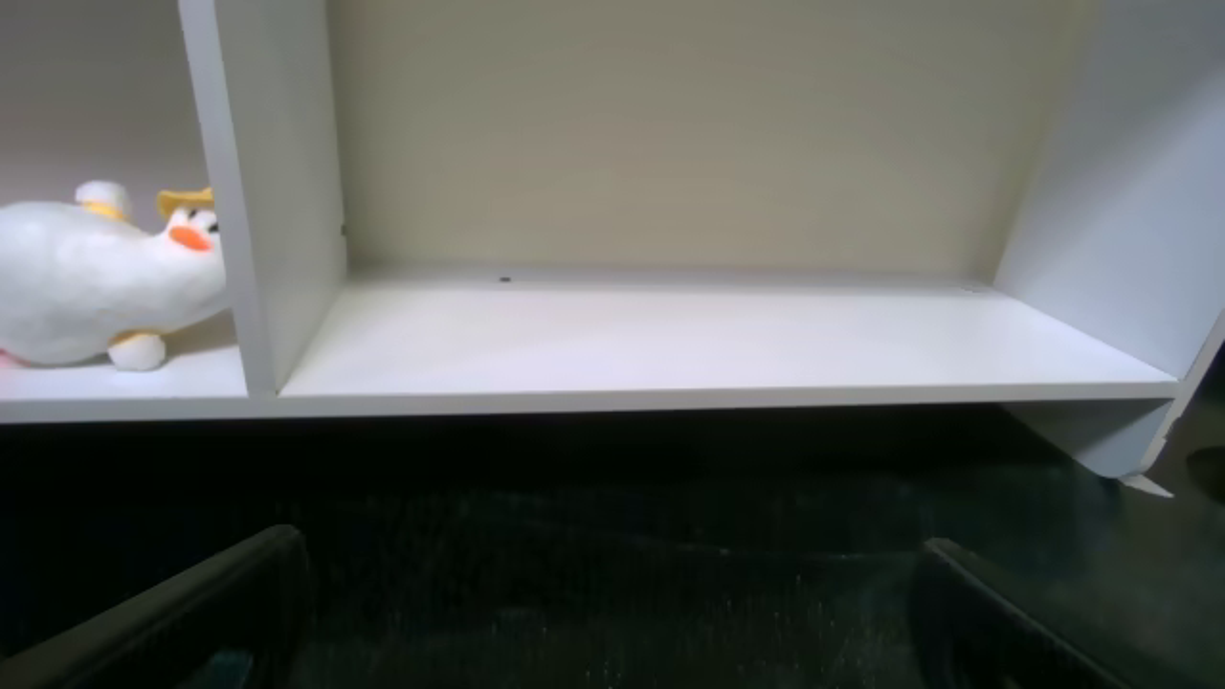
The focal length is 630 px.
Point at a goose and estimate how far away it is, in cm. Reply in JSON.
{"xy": [96, 278], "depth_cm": 27.9}
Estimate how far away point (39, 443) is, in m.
0.408
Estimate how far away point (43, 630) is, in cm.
28.2
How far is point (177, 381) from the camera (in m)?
0.296
